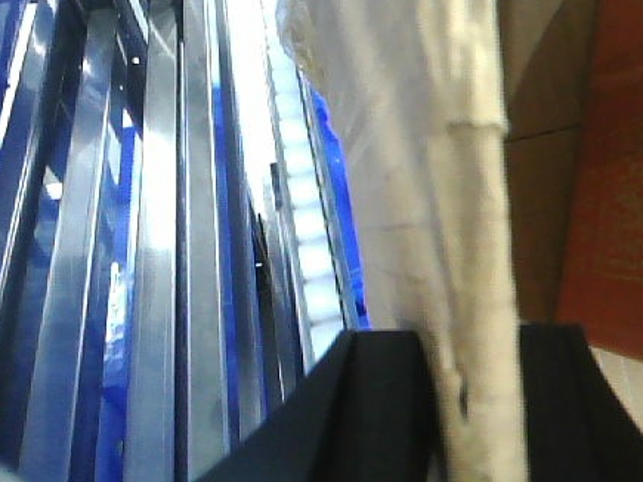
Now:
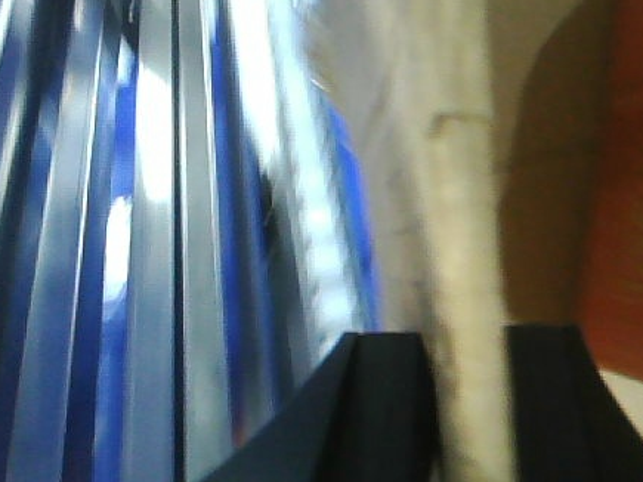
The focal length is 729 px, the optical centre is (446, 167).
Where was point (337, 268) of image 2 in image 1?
[335, 306]
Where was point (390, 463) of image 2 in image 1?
on the gripper
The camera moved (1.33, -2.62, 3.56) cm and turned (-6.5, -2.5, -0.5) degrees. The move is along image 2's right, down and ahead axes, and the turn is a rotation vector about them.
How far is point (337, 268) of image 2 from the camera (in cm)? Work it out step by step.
In image 1: (335, 306)
Lens distortion: small
With the camera's turn undone = (335, 306) rotated by (6.5, 2.5, 0.5) degrees = (368, 220)
Disparity in y = 220 - 268 = -48 px
Pixels from centre = 220 - 167 = 53 px
Depth = (focal length * move down - pixels from centre * move ahead) / disparity = (729 * (-2.62) - 53 * 3.56) / (-48) = (-1909.98 - 188.68) / (-48) = -2098.66 / (-48) = 43.7 cm
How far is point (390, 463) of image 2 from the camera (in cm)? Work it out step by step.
In image 1: it moves with the camera, so can't triangulate
Depth: about 8.0 cm
